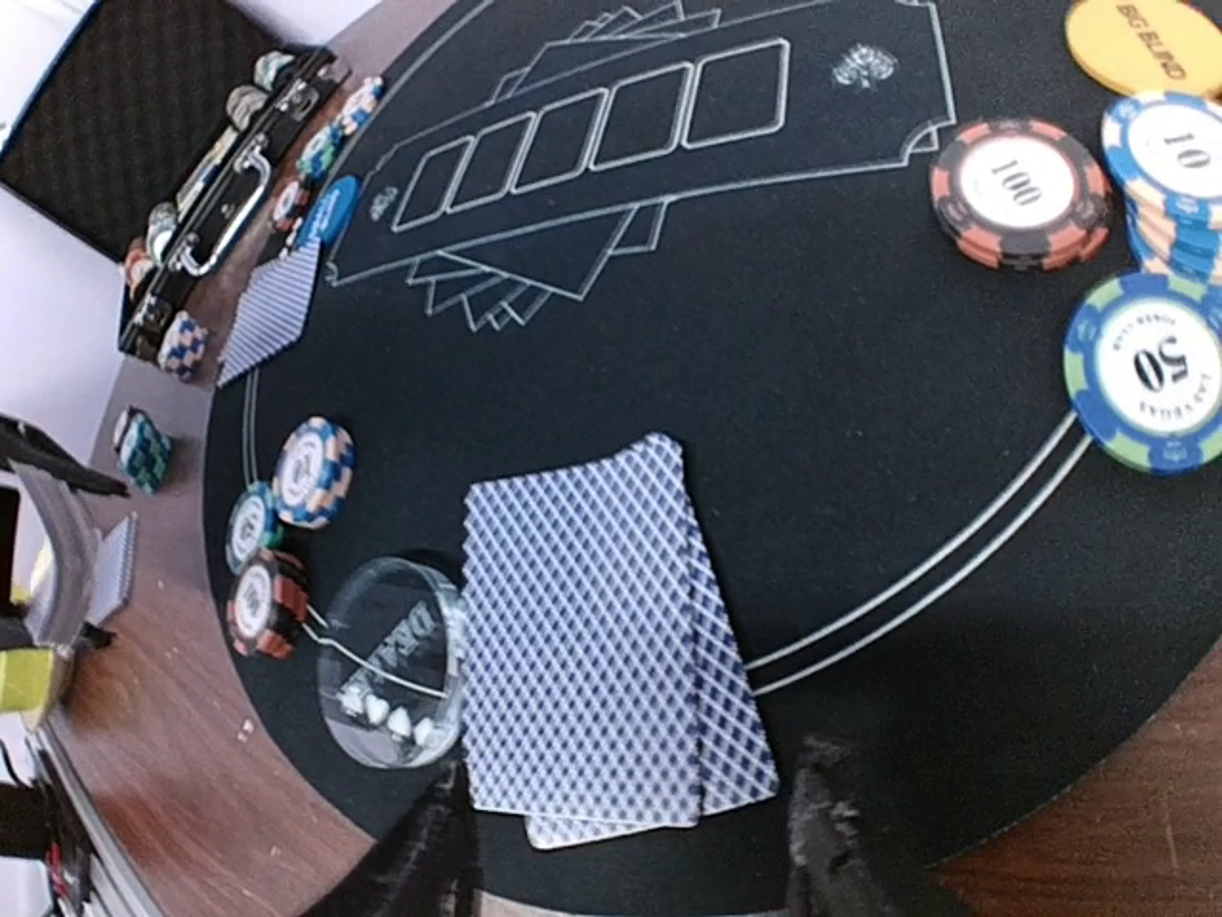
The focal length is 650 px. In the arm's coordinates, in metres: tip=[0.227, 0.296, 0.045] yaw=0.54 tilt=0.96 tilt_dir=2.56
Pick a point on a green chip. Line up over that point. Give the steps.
Green chip: pixel (1146, 394)
Spot straight below the gripper: (716, 782)
Gap right in the image ≈ 0.095 m
Gap up in the image ≈ 0.057 m
Image right, in the arm's axes = (cos(yaw), sin(yaw)) = (cos(0.54), sin(0.54)) = (0.858, 0.514)
Image up, in the arm's axes = (-sin(yaw), cos(yaw)) = (-0.514, 0.858)
Move = gap right · image right + gap up · image up = 0.095 · (0.858, 0.514) + 0.057 · (-0.514, 0.858) = (0.052, 0.098) m
Target = tip + move = (0.227, 0.296) + (0.052, 0.098) = (0.279, 0.394) m
Length of the move = √(0.052² + 0.098²) = 0.111 m
Lined up before moving (within 0.02 m)? 0.111 ≥ 0.02, so no
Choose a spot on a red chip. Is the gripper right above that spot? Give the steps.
Red chip: pixel (1016, 191)
Spot straight below the gripper: (716, 782)
Gap right in the image ≈ 0.085 m
Gap up in the image ≈ 0.109 m
Image right, in the arm's axes = (cos(yaw), sin(yaw)) = (cos(0.54), sin(0.54)) = (0.858, 0.514)
Image up, in the arm's axes = (-sin(yaw), cos(yaw)) = (-0.514, 0.858)
Move = gap right · image right + gap up · image up = 0.085 · (0.858, 0.514) + 0.109 · (-0.514, 0.858) = (0.017, 0.137) m
Target = tip + move = (0.227, 0.296) + (0.017, 0.137) = (0.244, 0.433) m
Length of the move = √(0.017² + 0.137²) = 0.138 m
Lined up (within 0.02 m)? 0.138 ≥ 0.02, so no
